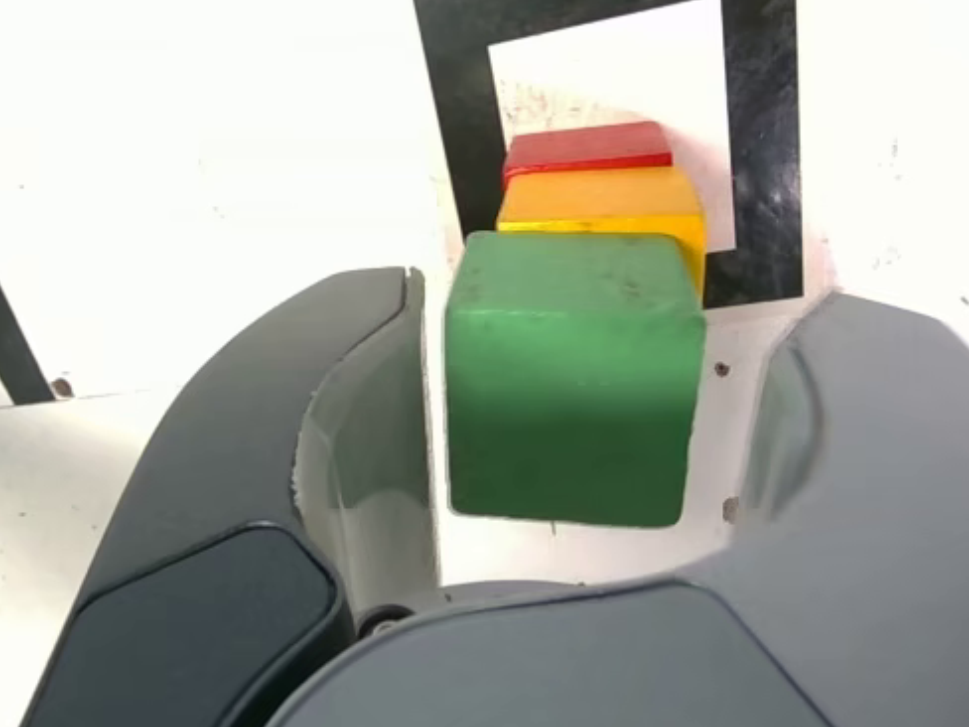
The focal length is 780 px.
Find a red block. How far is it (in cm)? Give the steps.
Position in the image: (608, 145)
Edges: (506, 161), (666, 141)
Size in pixels = sqrt((666 - 506)^2 + (161 - 141)^2) = 161 px
Physical size ≈ 4.0 cm
Distance = focal length * physical size / size in pixels = 780 * 4.0 / 161 = 19.4 cm
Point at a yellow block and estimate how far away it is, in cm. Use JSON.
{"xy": [640, 199], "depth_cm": 15.8}
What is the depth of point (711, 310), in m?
0.237
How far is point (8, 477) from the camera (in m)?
0.322
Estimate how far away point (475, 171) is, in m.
0.231
